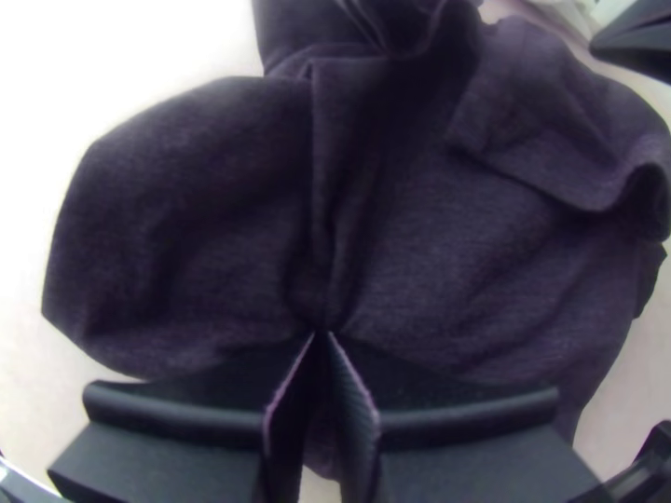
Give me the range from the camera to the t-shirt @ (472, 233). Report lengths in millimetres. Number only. 99
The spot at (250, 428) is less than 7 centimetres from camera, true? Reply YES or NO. YES.
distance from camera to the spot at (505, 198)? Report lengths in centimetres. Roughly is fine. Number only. 10
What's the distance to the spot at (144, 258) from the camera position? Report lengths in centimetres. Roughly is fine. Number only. 9
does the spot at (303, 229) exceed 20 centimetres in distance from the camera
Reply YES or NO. NO.
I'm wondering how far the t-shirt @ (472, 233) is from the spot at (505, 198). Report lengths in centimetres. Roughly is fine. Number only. 2
